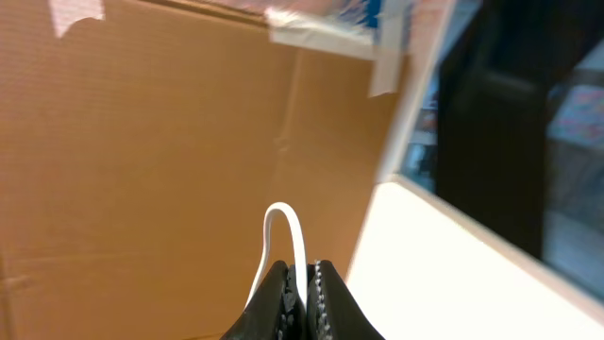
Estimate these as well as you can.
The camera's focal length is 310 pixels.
Please report the distance between the lens and the point at (93,53). Answer in metres. Answer in a sentence.
Answer:
The picture puts the point at (93,53) at a depth of 0.357 m.
Please report the distance between the lens and the point at (79,238). Answer in metres. Answer in a sentence.
Answer:
The picture puts the point at (79,238) at a depth of 0.447 m.
Please report the distance between the lens and the point at (387,234). Answer in metres. Answer in a sentence.
Answer:
The picture puts the point at (387,234) at a depth of 0.642 m.
Please report the distance between the lens and the point at (35,100). Answer in metres. Answer in a sentence.
Answer:
The picture puts the point at (35,100) at a depth of 0.357 m.
Please report the distance between the lens and the point at (340,63). Answer in metres. Answer in a sentence.
Answer:
The picture puts the point at (340,63) at a depth of 0.486 m.
Please report the distance between the lens and the point at (513,133). Answer in metres. Answer in a sentence.
Answer:
The picture puts the point at (513,133) at a depth of 1.065 m.
Estimate the real-world distance between the point at (387,234) and the point at (8,130). Answer in metres. Answer in a sentence.
Answer:
A string stretched from the point at (387,234) to the point at (8,130) would measure 0.623 m.
